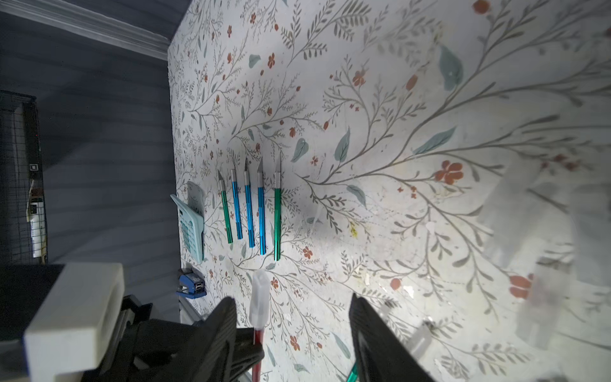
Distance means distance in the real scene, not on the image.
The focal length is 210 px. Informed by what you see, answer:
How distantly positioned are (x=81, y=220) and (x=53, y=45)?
41.0 cm

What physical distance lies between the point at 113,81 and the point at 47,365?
0.74m

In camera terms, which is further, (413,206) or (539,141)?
(413,206)

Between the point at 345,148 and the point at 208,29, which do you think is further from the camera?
the point at 208,29

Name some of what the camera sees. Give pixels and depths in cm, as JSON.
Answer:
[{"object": "small blue stapler", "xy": [192, 287], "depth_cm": 51.3}, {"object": "light blue calculator", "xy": [192, 224], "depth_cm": 48.3}]

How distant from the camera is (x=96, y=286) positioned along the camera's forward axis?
0.301 ft

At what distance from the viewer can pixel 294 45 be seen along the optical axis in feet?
0.82

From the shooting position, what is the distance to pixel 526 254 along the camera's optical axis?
0.406 feet

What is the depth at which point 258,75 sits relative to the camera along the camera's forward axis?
308mm

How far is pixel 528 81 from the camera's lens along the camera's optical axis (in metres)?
0.12

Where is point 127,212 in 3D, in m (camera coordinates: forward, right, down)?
(0.620, -0.485, 0.067)

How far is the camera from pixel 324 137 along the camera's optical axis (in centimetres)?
22.7

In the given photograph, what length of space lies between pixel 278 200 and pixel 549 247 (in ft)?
0.76

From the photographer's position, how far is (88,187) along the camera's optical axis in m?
0.56

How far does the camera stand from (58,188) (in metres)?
0.53

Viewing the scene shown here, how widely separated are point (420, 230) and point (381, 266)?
0.05 metres

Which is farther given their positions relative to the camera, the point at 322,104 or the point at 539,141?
the point at 322,104

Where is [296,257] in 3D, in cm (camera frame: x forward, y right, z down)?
(27.1, 0.1, 8.2)
